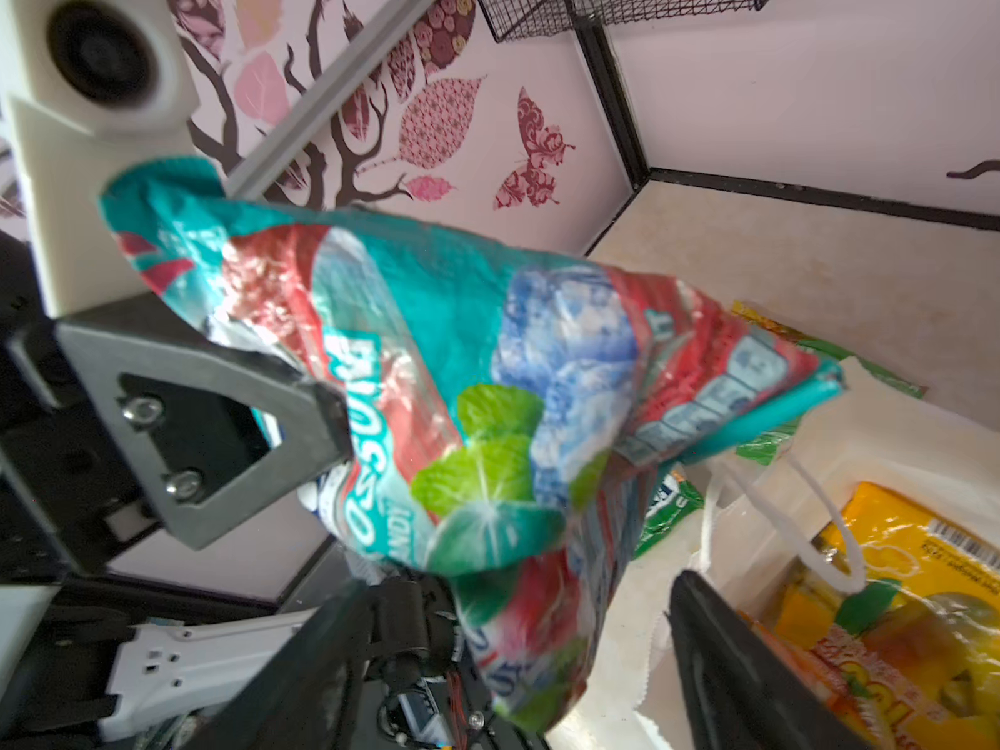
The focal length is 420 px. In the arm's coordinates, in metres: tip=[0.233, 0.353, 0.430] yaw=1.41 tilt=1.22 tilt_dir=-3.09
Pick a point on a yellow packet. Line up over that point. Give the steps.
Yellow packet: at (967, 647)
Going straight down, the gripper lands at: (514, 595)
Offset right in the picture ≈ 0.151 m
Offset up in the picture ≈ 0.017 m, after correcting for the viewing angle (in raw pixels, the point is below the landing spot)
Picture right, in the arm's axes = (cos(yaw), sin(yaw)) = (cos(1.41), sin(1.41)) = (0.160, 0.987)
Picture up, in the arm's axes = (-sin(yaw), cos(yaw)) = (-0.987, 0.160)
Move = offset right × picture right + offset up × picture up = 0.151 × (0.160, 0.987) + 0.017 × (-0.987, 0.160) = (0.007, 0.152) m
Goal = tip + move = (0.233, 0.353) + (0.007, 0.152) = (0.240, 0.505) m
Length of the move = √(0.007² + 0.152²) = 0.152 m
Lined up to begin with (within 0.02 m)? 0.152 ≥ 0.02, so no
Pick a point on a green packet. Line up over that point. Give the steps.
Green packet: at (675, 501)
Going straight down, the gripper lands at: (514, 595)
Offset right in the picture ≈ -0.017 m, after correcting for the viewing angle (in raw pixels, the point is right of the landing spot)
Offset up in the picture ≈ 0.153 m
Picture right, in the arm's axes = (cos(yaw), sin(yaw)) = (cos(1.41), sin(1.41)) = (0.160, 0.987)
Picture up, in the arm's axes = (-sin(yaw), cos(yaw)) = (-0.987, 0.160)
Move = offset right × picture right + offset up × picture up = -0.017 × (0.160, 0.987) + 0.153 × (-0.987, 0.160) = (-0.154, 0.008) m
Goal = tip + move = (0.233, 0.353) + (-0.154, 0.008) = (0.079, 0.361) m
Length of the move = √((-0.154)² + 0.008²) = 0.154 m
Lined up to begin with (within 0.02 m)? 0.154 ≥ 0.02, so no
